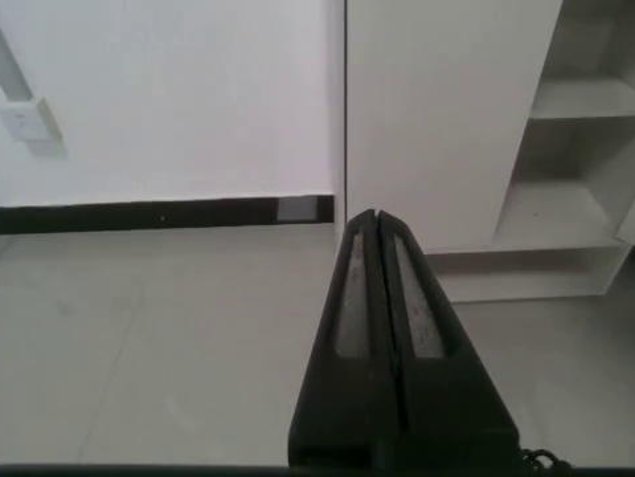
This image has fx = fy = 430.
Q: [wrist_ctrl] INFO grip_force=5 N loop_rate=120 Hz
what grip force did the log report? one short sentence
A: The log reported a grip force of 5 N.
Q: The spot at pixel (631,196) vs the cabinet at (450,119), which is nearer the lens? Reply in plain English.
A: Comparing the spot at pixel (631,196) and the cabinet at (450,119), the smaller distance from the camera belongs to the cabinet at (450,119).
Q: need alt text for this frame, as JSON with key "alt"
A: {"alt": "Closed black gripper pointing toward a white wall and a pale cabinet with open shelves, above a light floor"}
Q: Range to the spot at pixel (414,117)? Reply in plain English.
A: Looking through the camera, the spot at pixel (414,117) is about 60.9 centimetres away.
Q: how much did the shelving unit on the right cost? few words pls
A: Can't tell from the photo.
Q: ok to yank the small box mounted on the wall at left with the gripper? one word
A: No
Q: Compute the depth of the spot at pixel (385,175) in camera coordinates. Reply in plain English.
A: Seen from the camera, the spot at pixel (385,175) lies at a depth of 66.7 centimetres.
